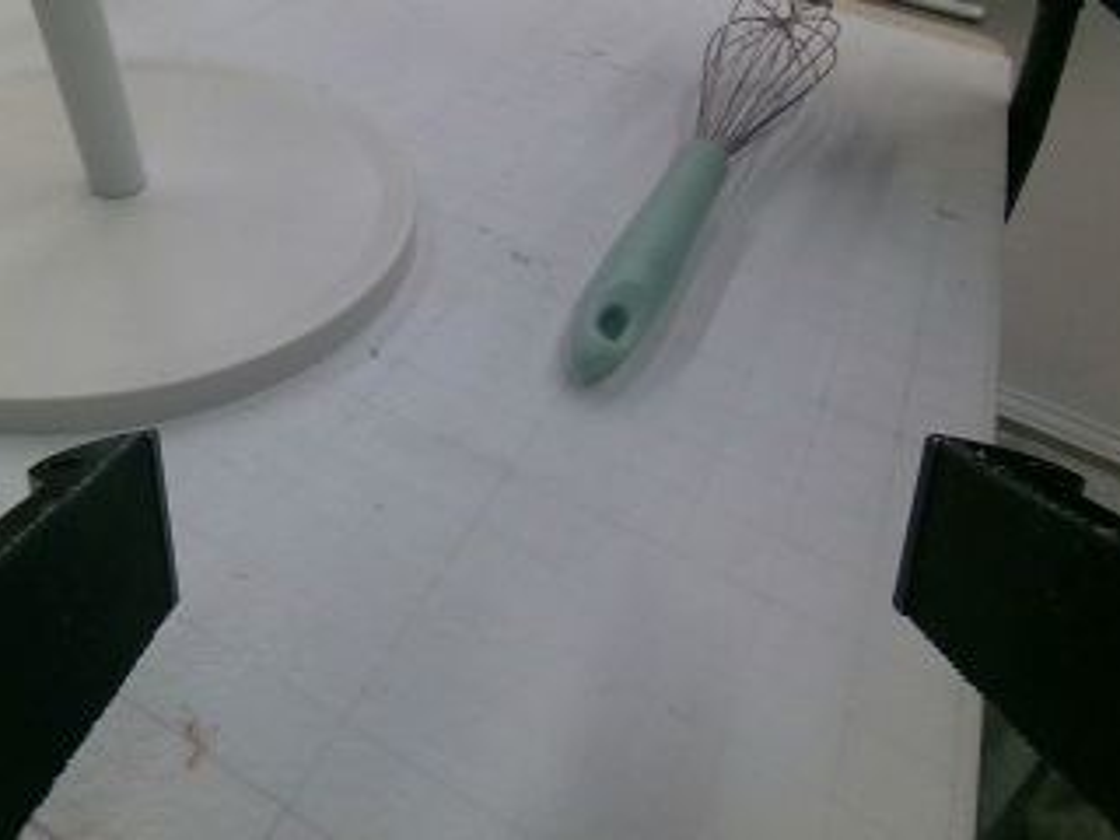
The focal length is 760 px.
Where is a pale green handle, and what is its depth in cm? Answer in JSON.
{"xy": [642, 271], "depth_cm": 23.8}
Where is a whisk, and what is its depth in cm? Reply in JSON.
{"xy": [771, 54], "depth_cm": 44.1}
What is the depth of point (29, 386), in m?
0.197
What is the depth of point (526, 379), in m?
0.233
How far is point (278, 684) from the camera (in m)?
0.161
